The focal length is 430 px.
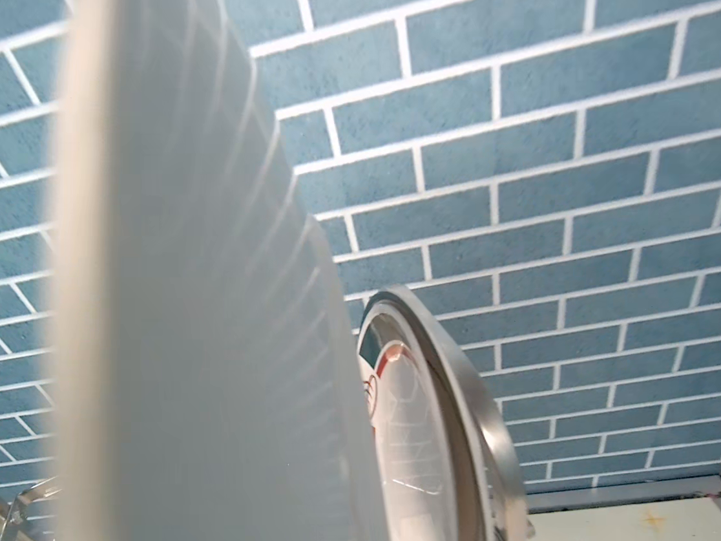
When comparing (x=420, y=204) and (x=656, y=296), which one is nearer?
(x=420, y=204)

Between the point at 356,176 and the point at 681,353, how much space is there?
396 mm

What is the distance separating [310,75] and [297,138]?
4.4 cm

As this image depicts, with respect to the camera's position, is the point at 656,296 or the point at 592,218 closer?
the point at 592,218

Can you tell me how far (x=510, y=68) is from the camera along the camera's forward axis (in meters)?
0.34

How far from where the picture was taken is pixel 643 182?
0.38 metres

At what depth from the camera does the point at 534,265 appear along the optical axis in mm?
418

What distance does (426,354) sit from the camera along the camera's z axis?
0.20 metres

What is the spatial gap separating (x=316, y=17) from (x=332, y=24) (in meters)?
0.01

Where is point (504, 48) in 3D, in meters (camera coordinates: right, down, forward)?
(0.102, -0.144, 0.331)

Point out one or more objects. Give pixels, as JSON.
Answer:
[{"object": "white plate", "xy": [197, 362]}, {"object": "green-banded plate", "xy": [427, 464]}]

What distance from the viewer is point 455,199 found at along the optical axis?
385 millimetres

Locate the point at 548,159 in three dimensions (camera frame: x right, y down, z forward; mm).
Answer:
(153, -81, 369)

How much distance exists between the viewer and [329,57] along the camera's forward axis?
33.4 centimetres

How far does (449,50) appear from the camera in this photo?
13.07 inches

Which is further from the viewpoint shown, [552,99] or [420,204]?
[420,204]

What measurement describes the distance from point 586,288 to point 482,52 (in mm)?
231

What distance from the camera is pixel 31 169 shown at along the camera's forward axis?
1.227ft
